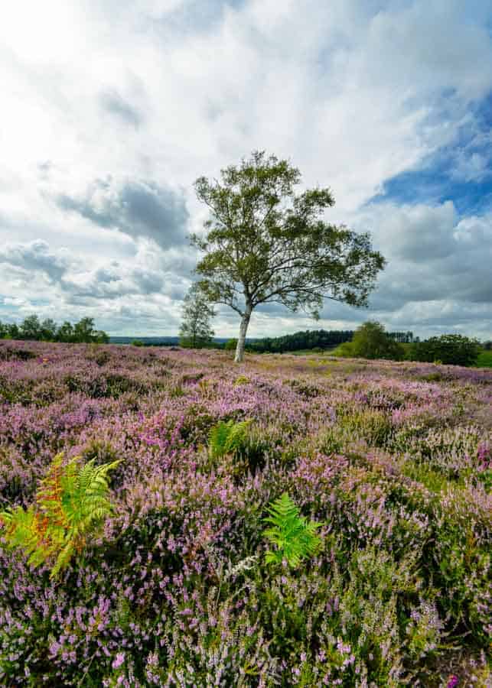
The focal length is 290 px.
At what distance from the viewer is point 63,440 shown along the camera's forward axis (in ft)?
13.1

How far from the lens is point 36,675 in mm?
1631

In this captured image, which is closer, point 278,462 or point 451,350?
point 278,462

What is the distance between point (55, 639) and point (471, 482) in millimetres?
3943

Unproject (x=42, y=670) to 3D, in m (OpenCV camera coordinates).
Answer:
(-1.15, 1.86, 1.67)

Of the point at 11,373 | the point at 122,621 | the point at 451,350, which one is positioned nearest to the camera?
the point at 122,621

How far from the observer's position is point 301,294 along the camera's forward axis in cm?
1855

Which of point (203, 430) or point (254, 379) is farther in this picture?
point (254, 379)

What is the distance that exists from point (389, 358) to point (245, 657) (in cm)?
8045

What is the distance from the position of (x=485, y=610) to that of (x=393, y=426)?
3.54m

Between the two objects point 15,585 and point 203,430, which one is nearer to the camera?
point 15,585

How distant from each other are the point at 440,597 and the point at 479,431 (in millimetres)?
3733

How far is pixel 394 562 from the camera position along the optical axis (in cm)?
224

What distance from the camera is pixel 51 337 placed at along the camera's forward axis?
78.6 meters

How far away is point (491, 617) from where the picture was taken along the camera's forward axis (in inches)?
75.1

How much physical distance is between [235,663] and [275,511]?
4.02 feet

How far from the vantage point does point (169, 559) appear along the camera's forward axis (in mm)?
2229

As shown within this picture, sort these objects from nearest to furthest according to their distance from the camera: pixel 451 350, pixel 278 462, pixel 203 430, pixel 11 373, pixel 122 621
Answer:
pixel 122 621
pixel 278 462
pixel 203 430
pixel 11 373
pixel 451 350

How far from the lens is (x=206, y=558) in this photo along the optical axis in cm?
221

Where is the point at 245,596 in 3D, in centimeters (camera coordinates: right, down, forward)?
(0, 165, 193)

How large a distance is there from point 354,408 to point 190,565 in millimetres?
4549

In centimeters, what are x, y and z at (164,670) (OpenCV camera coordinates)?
(-44, 177, 159)

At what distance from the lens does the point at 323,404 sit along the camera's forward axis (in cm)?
618
